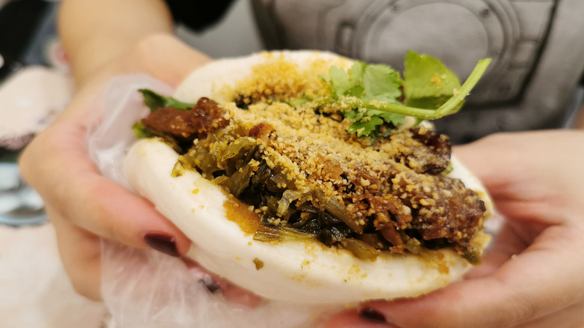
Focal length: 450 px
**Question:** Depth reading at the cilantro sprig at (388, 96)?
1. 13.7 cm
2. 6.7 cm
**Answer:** 1

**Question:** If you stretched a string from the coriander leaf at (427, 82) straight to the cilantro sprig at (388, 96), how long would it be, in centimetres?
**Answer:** 1.3 cm

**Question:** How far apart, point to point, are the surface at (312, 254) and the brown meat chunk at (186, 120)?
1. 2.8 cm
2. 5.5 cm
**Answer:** 2

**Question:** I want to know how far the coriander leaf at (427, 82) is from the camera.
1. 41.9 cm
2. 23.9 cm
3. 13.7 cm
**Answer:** 3

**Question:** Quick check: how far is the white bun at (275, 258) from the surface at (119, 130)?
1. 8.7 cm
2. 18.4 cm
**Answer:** 1

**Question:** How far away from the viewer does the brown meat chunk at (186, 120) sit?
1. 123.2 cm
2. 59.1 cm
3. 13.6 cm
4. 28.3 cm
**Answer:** 3

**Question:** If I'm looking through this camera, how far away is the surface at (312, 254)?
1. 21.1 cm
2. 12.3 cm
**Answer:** 2

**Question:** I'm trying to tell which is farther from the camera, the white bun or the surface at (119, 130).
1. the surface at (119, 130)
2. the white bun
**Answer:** 1

